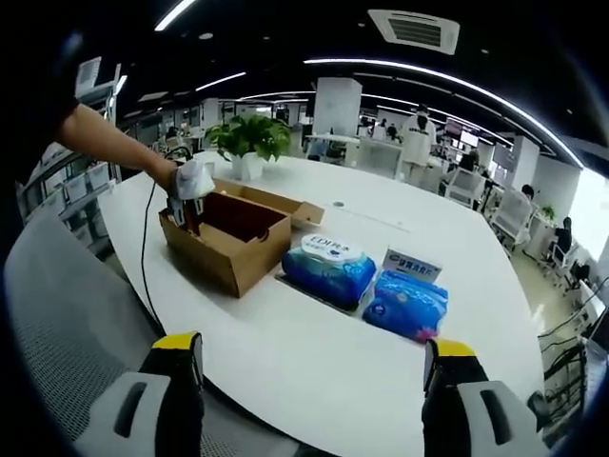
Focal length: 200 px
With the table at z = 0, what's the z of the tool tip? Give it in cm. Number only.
14.6
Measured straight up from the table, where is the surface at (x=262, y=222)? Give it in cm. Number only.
5.7
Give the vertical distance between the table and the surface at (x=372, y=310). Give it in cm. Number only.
2.3
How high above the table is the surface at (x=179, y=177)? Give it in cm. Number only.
18.2
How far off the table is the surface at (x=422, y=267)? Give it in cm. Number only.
4.8
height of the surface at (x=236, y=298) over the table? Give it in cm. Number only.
0.0
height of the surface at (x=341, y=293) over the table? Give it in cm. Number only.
2.6
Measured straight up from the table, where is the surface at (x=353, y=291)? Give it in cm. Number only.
4.0
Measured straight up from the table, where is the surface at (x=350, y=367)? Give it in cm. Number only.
0.0
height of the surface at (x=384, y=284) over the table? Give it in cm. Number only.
5.8
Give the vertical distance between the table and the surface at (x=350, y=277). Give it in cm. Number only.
5.7
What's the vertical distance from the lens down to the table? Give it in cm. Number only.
26.4
